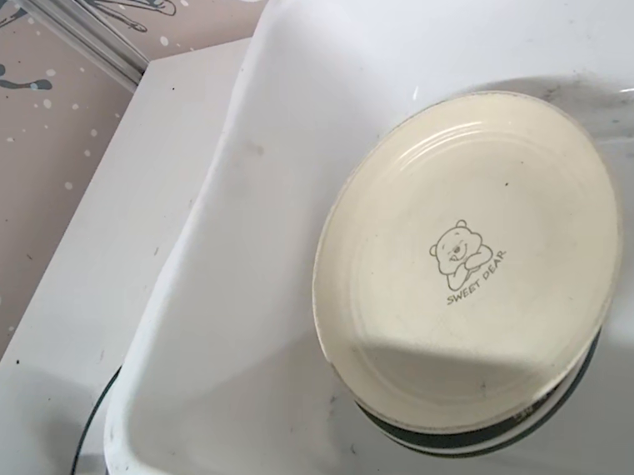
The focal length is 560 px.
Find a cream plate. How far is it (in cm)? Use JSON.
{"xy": [468, 265], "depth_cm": 34.2}
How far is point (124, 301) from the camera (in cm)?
57.0
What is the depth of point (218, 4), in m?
0.679
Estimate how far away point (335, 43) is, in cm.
40.1
